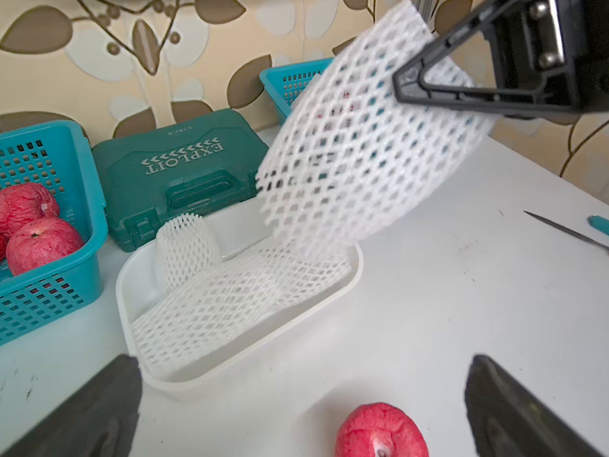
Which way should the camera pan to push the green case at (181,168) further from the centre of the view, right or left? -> right
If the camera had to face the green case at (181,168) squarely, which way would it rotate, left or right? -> left
